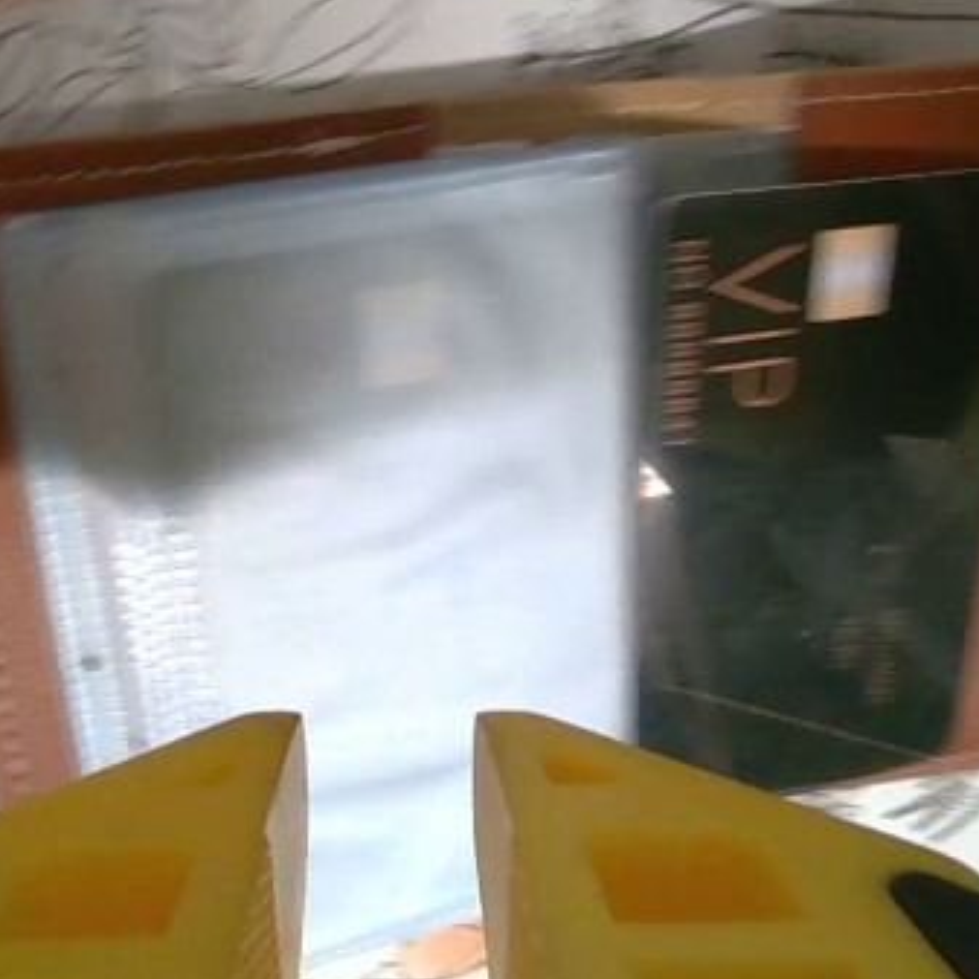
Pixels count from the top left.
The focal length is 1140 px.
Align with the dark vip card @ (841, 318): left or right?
right
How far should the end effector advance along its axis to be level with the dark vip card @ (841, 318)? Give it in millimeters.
50 mm
